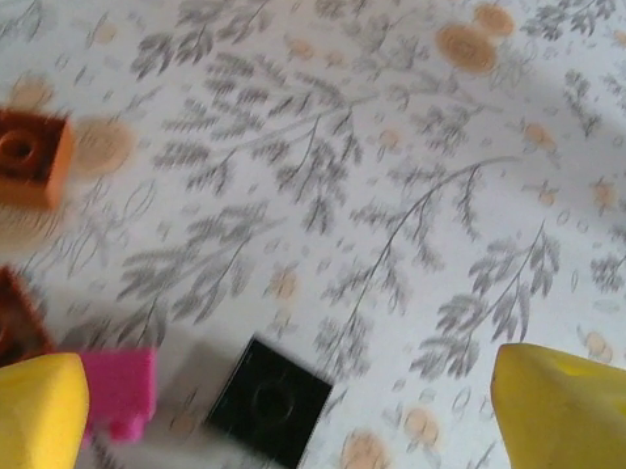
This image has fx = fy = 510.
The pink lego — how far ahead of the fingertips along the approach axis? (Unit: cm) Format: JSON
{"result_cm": 4.0}
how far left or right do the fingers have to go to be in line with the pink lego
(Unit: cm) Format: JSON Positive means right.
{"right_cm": -4.8}
